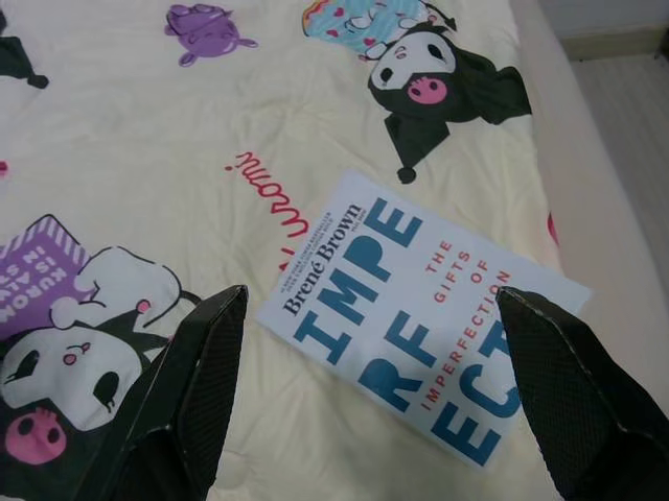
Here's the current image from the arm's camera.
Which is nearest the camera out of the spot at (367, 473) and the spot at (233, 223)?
Looks like the spot at (367, 473).
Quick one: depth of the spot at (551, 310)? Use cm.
The depth is 9.2 cm.
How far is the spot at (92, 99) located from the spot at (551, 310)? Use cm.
Straight line: 51.2 cm.
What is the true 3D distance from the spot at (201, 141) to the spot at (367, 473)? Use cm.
The distance is about 33.9 cm.
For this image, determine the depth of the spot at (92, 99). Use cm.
46.0 cm.
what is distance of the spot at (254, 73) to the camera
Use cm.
Maybe 48.6 cm.
